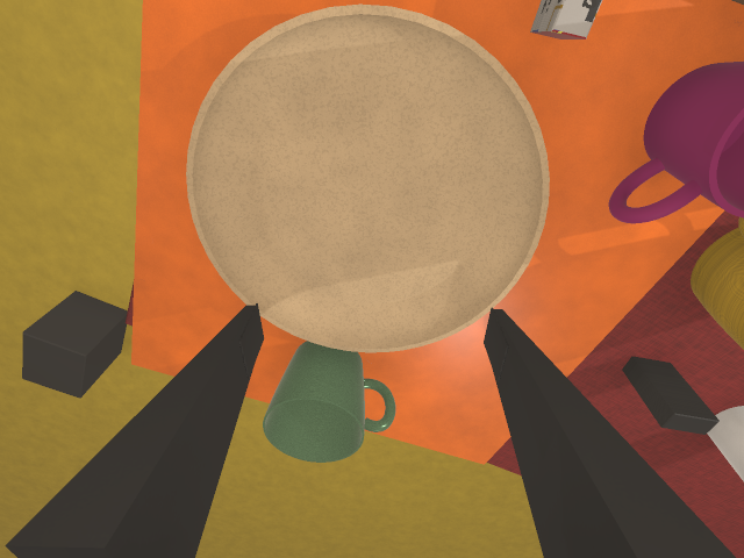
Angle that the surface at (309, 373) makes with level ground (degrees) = 85
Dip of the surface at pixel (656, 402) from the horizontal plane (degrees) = 90
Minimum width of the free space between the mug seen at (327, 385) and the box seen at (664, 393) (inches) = 8.8
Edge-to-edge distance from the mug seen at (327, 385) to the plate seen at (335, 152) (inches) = 0.4
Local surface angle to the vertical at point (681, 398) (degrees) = 0
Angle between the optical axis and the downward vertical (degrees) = 32
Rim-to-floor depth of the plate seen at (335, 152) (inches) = 1.1
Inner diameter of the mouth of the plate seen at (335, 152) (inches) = 9.7
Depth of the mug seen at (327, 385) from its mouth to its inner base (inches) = 3.1
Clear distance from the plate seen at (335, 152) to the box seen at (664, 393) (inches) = 6.5
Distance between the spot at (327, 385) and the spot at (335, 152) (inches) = 7.3
